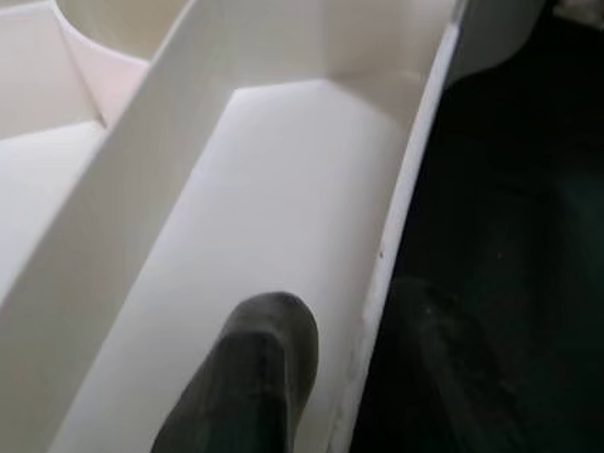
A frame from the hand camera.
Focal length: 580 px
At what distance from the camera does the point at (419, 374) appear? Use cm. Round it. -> approx. 7 centimetres
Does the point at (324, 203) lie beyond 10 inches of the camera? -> no
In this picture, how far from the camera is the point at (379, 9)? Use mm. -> approx. 169 millimetres
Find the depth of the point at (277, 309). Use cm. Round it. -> approx. 8 centimetres
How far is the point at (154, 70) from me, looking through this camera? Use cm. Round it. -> approx. 15 centimetres
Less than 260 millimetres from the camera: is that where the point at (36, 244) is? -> yes
